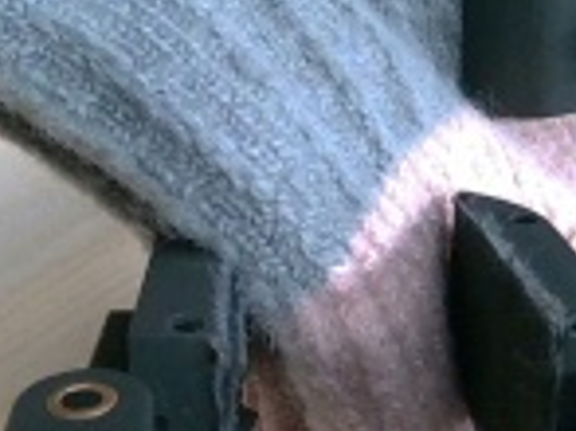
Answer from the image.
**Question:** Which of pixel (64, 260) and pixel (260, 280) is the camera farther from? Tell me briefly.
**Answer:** Pixel (64, 260) is more distant.

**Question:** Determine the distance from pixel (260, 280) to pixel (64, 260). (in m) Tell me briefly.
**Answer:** It comes to 0.140 m.

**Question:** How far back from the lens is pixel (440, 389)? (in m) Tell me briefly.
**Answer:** It's roughly 0.098 m from the lens.

